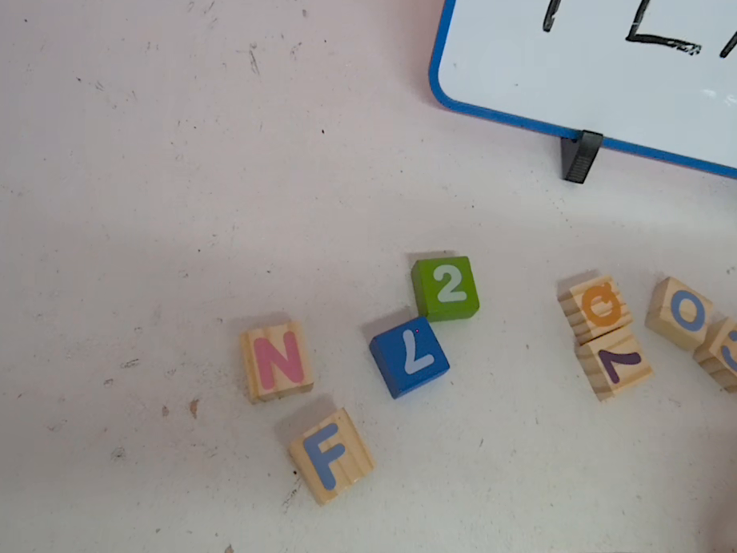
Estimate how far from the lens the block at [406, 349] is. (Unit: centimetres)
26.4
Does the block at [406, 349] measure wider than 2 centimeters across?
yes
